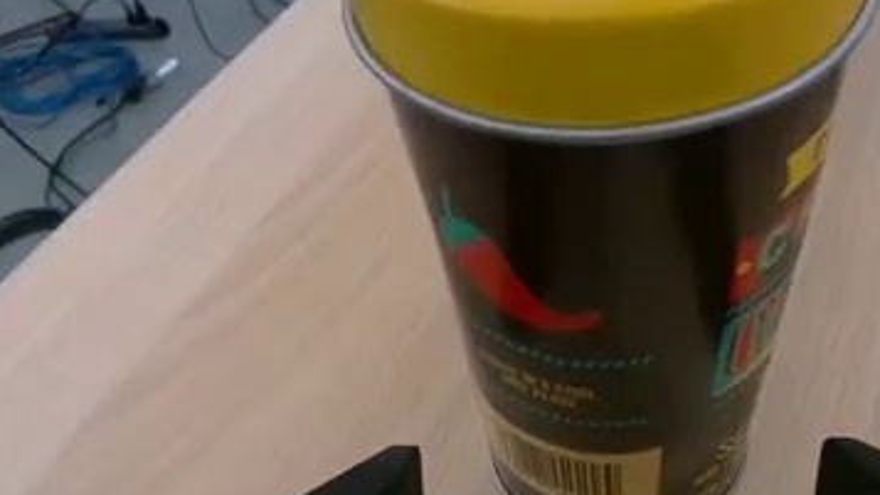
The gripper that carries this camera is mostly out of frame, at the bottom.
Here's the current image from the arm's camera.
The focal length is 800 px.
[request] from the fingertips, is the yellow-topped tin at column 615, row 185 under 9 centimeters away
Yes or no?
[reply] Yes
